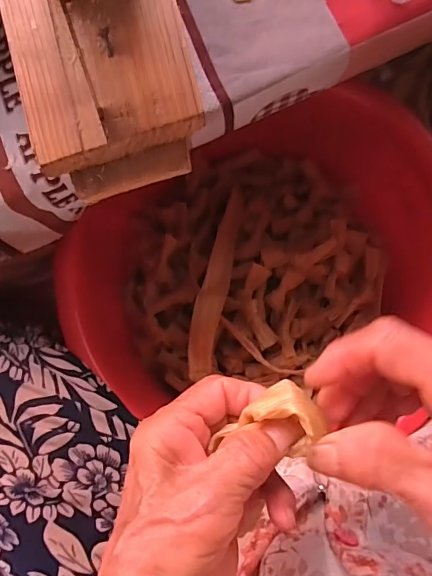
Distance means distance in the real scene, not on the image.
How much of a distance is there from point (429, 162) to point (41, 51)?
292 mm

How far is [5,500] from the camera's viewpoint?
0.897 ft

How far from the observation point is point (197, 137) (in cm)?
29.3

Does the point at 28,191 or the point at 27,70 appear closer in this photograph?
the point at 27,70

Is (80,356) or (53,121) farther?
(80,356)

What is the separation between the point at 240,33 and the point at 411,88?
15.45 inches

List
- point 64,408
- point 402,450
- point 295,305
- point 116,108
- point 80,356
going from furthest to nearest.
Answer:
point 295,305, point 80,356, point 64,408, point 116,108, point 402,450

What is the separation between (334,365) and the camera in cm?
18.8

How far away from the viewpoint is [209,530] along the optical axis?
0.171 m

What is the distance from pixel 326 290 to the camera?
0.443 m

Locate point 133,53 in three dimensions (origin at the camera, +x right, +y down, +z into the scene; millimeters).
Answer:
(-41, -118, 229)

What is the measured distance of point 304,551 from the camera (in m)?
0.252

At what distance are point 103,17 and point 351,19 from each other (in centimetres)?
14.4

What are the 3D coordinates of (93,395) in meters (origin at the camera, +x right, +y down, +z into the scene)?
(-0.085, 0.075, 0.318)

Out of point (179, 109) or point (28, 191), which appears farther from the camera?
point (28, 191)

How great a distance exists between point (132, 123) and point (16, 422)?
0.196 metres

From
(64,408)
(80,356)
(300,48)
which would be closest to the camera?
(300,48)

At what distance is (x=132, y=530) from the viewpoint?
177 mm

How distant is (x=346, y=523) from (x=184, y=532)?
13.7 cm

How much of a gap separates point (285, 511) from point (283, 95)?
23.4 cm

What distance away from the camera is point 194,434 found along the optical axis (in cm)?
20.5

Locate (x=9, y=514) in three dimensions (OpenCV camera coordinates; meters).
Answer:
(-0.123, 0.135, 0.272)

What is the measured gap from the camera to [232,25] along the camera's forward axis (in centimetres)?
27.0
